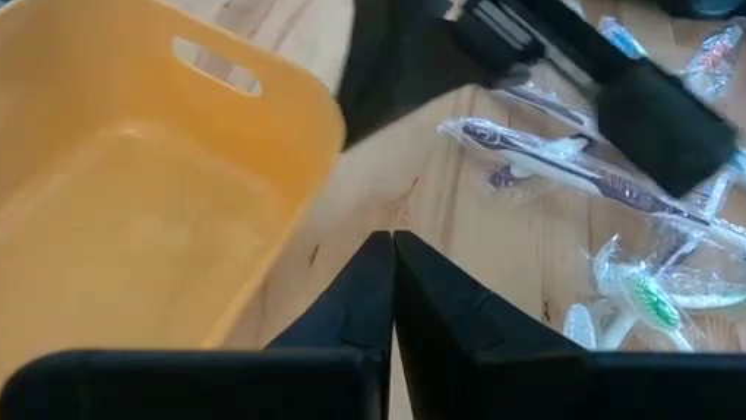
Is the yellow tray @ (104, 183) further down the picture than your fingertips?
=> No.
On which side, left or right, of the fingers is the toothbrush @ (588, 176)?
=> To reach the toothbrush @ (588, 176), the hand has to go right.
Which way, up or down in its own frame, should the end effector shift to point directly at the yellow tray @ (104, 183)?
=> For pointing at the yellow tray @ (104, 183), the required vertical shift in the gripper's own frame is down.
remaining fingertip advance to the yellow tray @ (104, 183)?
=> Counting only the direction the gripper points, the yellow tray @ (104, 183) is ahead of the jaw tips by 11.8cm.
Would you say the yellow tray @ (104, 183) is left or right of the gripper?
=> To bring the tool in line with the yellow tray @ (104, 183), nudge it left.
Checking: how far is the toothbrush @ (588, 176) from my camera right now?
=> As far as I can tell, the toothbrush @ (588, 176) is 26.2cm from the camera.
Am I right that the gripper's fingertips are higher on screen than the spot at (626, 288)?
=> Yes.
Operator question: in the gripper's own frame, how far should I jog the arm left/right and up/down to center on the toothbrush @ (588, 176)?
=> The in-plane displacement from the gripper axis to the toothbrush @ (588, 176) amounts to 11.9cm to the right and 4.2cm down.
